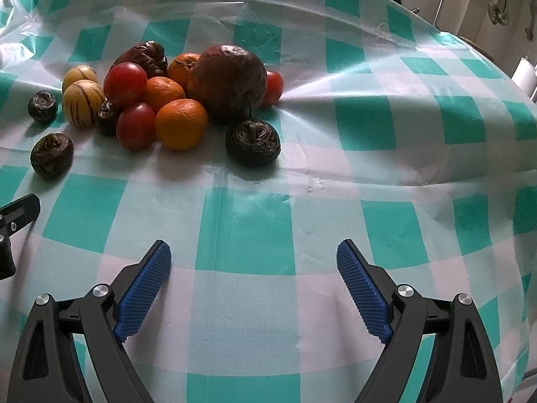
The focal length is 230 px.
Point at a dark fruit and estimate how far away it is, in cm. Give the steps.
Pixel: (253, 144)
Opposite edges: (225, 142), (280, 142)
Apparent size = 280 − 225 = 55 px
Physical size ≈ 3.9 cm
Distance from the camera = focal length × physical size / apparent size = 230 × 3.9 / 55 = 16.3 cm
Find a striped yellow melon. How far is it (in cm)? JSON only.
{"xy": [84, 96], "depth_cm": 14.9}
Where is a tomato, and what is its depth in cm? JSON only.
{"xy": [126, 80], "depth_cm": 14.0}
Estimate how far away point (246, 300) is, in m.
0.109
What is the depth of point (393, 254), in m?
0.136
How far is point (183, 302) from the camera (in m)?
0.102
